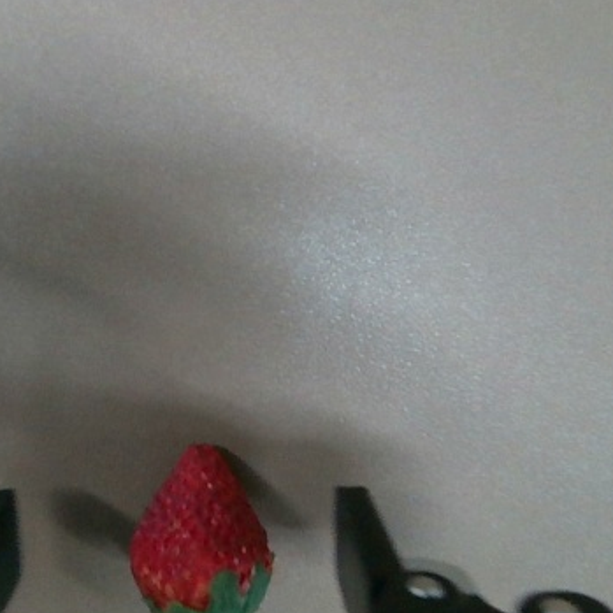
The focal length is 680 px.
What's the spacing between the jaw tips and the strawberry at [201, 541] in cm? Roughly is fine. Reply in plain English. Answer: The fingertips are 2cm from the strawberry at [201, 541].
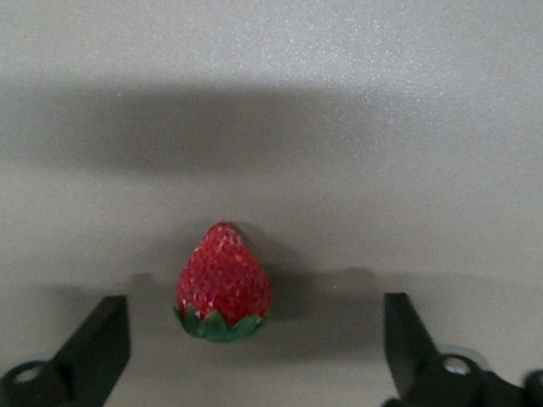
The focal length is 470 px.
What's the spacing between the jaw tips and the strawberry at [225, 289] in cm? Roughly is fine. Reply in plain English. Answer: The fingertips are 2cm from the strawberry at [225, 289].
